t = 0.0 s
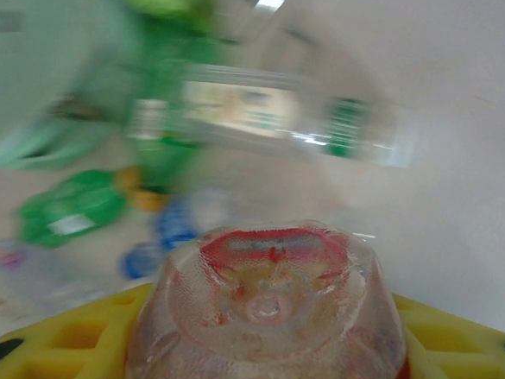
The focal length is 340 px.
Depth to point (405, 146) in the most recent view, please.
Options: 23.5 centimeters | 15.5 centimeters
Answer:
23.5 centimeters
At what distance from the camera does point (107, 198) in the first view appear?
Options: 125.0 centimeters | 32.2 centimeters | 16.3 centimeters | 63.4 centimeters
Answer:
32.2 centimeters
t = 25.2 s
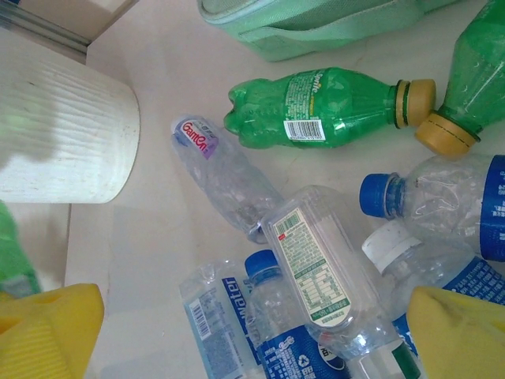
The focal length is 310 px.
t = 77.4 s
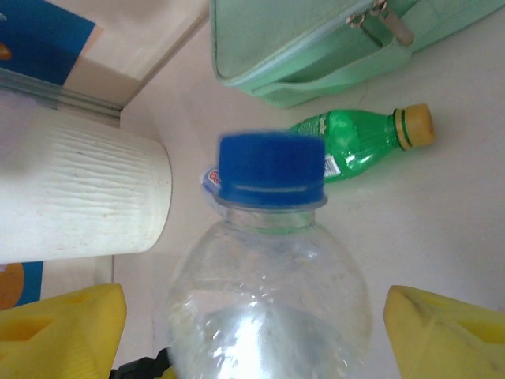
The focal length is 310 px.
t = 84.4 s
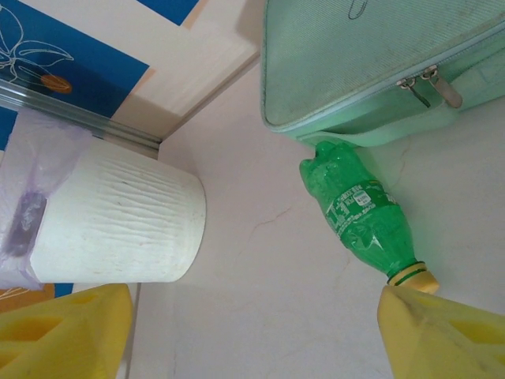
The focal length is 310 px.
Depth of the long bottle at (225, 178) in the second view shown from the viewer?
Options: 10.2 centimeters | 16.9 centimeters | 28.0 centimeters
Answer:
28.0 centimeters
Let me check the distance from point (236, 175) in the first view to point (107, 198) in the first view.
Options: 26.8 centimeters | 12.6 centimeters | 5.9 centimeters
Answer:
12.6 centimeters
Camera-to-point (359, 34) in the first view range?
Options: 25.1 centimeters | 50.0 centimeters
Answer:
25.1 centimeters
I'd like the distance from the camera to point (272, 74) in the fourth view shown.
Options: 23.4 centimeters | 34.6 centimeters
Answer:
34.6 centimeters
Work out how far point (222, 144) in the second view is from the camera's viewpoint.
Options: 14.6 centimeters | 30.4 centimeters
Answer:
30.4 centimeters
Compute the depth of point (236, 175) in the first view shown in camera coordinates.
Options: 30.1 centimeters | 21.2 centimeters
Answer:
30.1 centimeters
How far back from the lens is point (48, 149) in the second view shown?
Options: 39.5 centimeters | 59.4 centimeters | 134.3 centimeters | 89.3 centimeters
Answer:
39.5 centimeters
